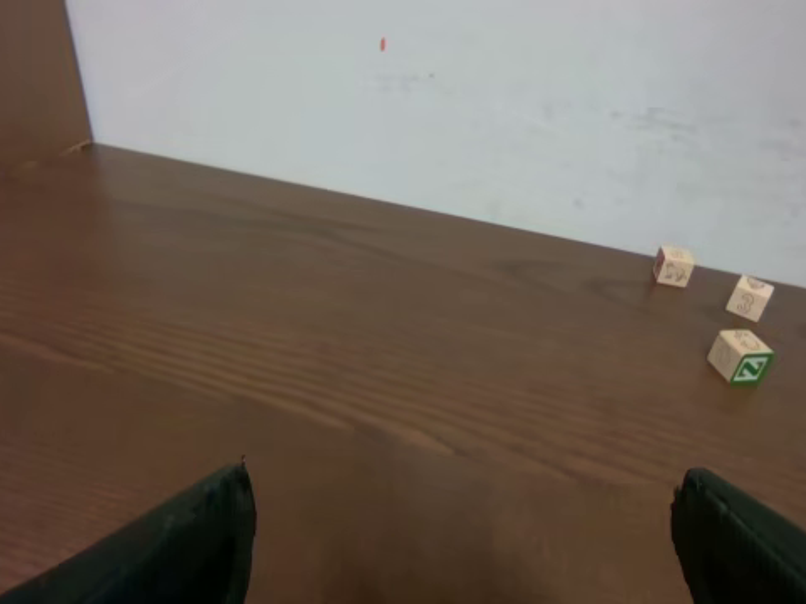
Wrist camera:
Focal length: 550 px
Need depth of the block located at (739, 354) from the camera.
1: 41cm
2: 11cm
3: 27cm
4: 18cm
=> 1
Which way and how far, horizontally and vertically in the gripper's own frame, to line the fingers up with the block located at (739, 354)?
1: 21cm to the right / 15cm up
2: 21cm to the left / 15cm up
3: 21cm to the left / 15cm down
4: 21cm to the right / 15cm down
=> 4
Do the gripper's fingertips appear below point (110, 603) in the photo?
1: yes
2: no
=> 2
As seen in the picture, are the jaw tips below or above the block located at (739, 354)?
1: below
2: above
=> 1
